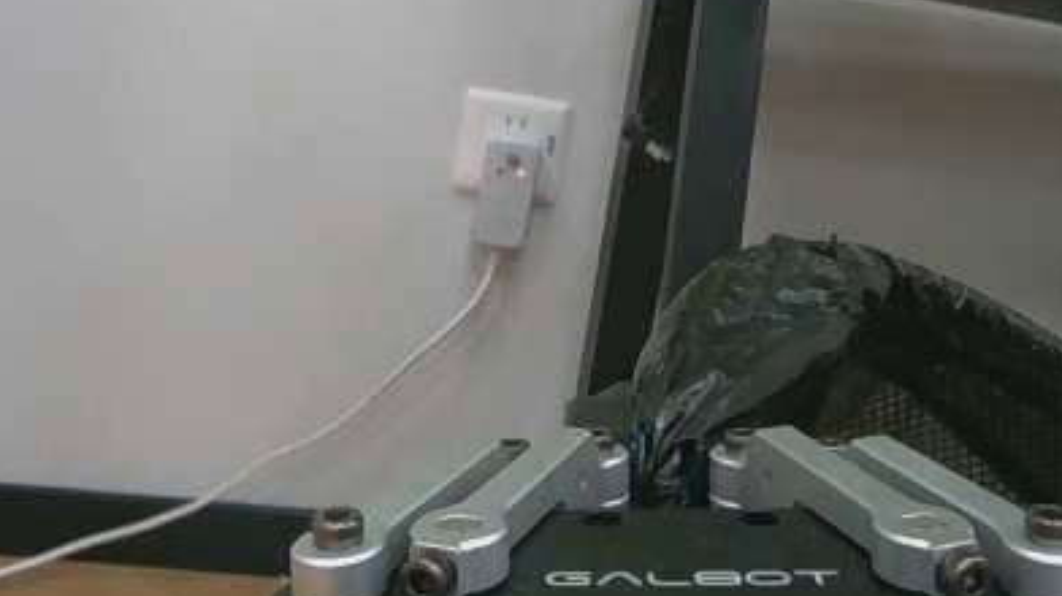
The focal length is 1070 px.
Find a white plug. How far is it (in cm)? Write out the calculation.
Location: (510, 163)
Edge pixels: (495, 248), (515, 141)
Apparent size = sqrt((515 - 495)^2 + (248 - 141)^2) = 109 px
True size ≈ 8.7 cm
Depth = focal length * true size / apparent size = 1070 * 8.7 / 109 = 85.4 cm
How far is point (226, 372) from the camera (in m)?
0.879
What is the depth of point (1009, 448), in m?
0.288
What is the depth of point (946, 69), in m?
0.926
